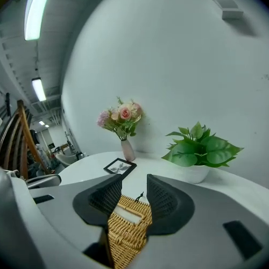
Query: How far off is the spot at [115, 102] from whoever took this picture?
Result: 48.5 centimetres
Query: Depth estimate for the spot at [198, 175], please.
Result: 19.3 centimetres
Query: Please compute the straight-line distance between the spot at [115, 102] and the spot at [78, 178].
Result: 52.5 centimetres
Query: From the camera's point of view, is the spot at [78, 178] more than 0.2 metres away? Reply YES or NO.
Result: YES
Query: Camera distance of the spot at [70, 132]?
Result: 281.4 centimetres
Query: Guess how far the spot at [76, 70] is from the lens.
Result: 71.6 centimetres
